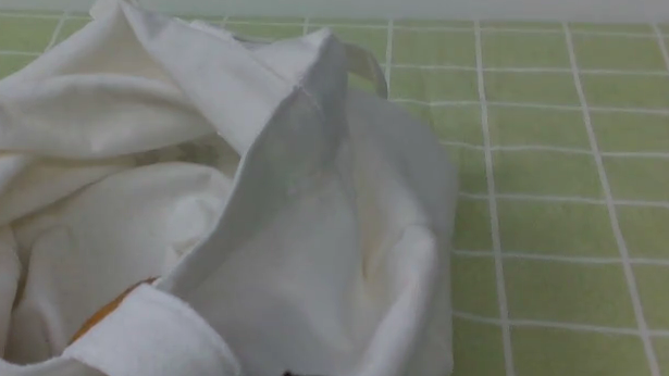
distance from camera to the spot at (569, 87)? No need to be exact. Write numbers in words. Five hundred seven millimetres.
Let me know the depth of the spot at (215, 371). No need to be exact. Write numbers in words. Two hundred nineteen millimetres.
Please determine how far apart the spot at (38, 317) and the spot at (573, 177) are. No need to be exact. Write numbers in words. Two hundred thirty-nine millimetres.
